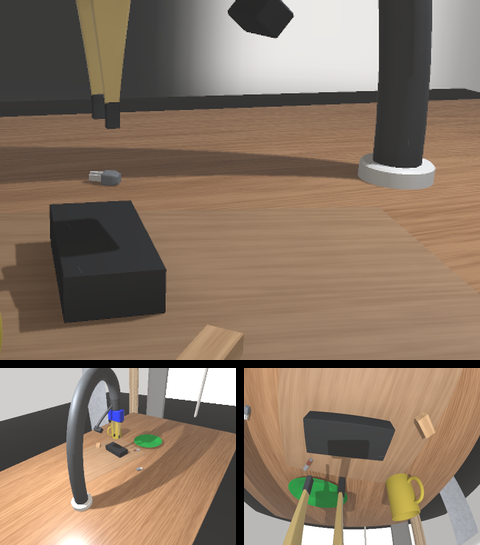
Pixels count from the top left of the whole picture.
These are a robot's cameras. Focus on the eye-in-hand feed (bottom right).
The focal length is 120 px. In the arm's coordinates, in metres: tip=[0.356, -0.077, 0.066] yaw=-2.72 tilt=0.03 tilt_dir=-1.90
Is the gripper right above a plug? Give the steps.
Plug: pixel (246, 412)
Going straight down, the gripper lands at: (334, 437)
Error right in the image: about -0.197 m
Error up in the image: about 0.062 m
Image right, in the arm's axes = (cos(yaw), sin(yaw)) = (cos(-2.72), sin(-2.72)) = (-0.912, -0.409)
Image up, in the arm's axes = (-sin(yaw), cos(yaw)) = (0.409, -0.912)
Move = error right * image right + error up * image up = -0.197 * (-0.912, -0.409) + 0.062 * (0.409, -0.912) = (0.205, 0.024) m
Target = tip + move = (0.356, -0.077) + (0.205, 0.024) = (0.561, -0.053) m
Distance to move = sqrt(0.205^2 + 0.024^2) = 0.206 m
Lined up (within 0.02 m)? 0.206 >= 0.02, so no
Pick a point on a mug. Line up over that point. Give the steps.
Mug: pixel (403, 496)
Going straight down, the gripper lands at: (334, 437)
Error right in the image: about 0.150 m
Error up in the image: about -0.139 m
Image right, in the arm's axes = (cos(yaw), sin(yaw)) = (cos(-2.72), sin(-2.72)) = (-0.912, -0.409)
Image up, in the arm's axes = (-sin(yaw), cos(yaw)) = (0.409, -0.912)
Move = error right * image right + error up * image up = 0.150 * (-0.912, -0.409) + (-0.139) * (0.409, -0.912) = (-0.194, 0.065) m
Target = tip + move = (0.356, -0.077) + (-0.194, 0.065) = (0.162, -0.012) m
Distance to move = sqrt((-0.194)^2 + 0.065^2) = 0.205 m
Lined up before the move (within 0.02 m)? 0.205 >= 0.02, so no
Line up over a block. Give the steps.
Block: pixel (425, 424)
Going straight down, the gripper lands at: (334, 437)
Error right in the image: about 0.167 m
Error up in the image: about 0.020 m
Image right, in the arm's axes = (cos(yaw), sin(yaw)) = (cos(-2.72), sin(-2.72)) = (-0.912, -0.409)
Image up, in the arm's axes = (-sin(yaw), cos(yaw)) = (0.409, -0.912)
Move = error right * image right + error up * image up = 0.167 * (-0.912, -0.409) + 0.020 * (0.409, -0.912) = (-0.144, -0.087) m
Target = tip + move = (0.356, -0.077) + (-0.144, -0.087) = (0.212, -0.164) m
Distance to move = sqrt((-0.144)^2 + (-0.087)^2) = 0.168 m
Lined up before the move (within 0.02 m)? 0.168 >= 0.02, so no
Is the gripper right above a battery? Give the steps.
Battery: pixel (307, 464)
Going straight down, the gripper lands at: (334, 437)
Error right in the image: about -0.078 m
Error up in the image: about -0.089 m
Image right, in the arm's axes = (cos(yaw), sin(yaw)) = (cos(-2.72), sin(-2.72)) = (-0.912, -0.409)
Image up, in the arm's axes = (-sin(yaw), cos(yaw)) = (0.409, -0.912)
Move = error right * image right + error up * image up = -0.078 * (-0.912, -0.409) + (-0.089) * (0.409, -0.912) = (0.035, 0.113) m
Target = tip + move = (0.356, -0.077) + (0.035, 0.113) = (0.391, 0.036) m
Distance to move = sqrt(0.035^2 + 0.113^2) = 0.118 m
Lined up (within 0.02 m)? 0.118 >= 0.02, so no
